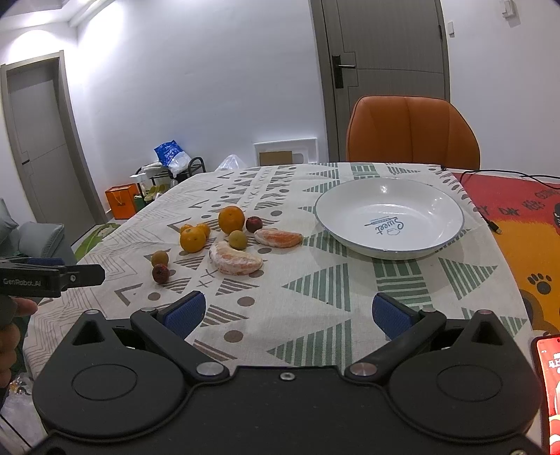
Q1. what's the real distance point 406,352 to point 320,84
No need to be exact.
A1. Just about 71 in.

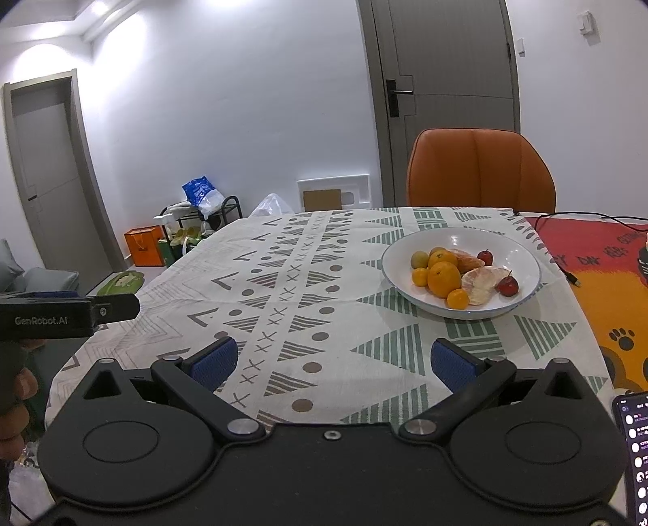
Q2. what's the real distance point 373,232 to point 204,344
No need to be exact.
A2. Just about 14 in.

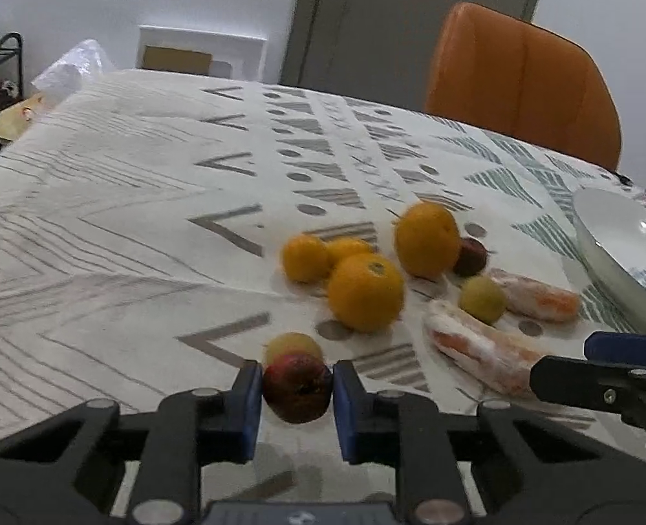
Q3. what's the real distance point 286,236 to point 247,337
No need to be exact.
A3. Just about 3 in.

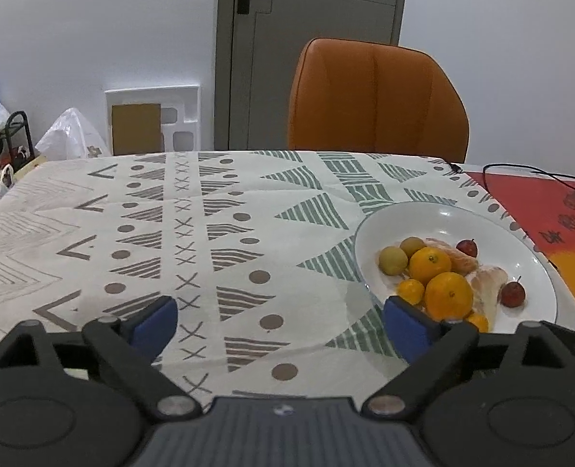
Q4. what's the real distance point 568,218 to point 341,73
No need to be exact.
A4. Just about 21 in.

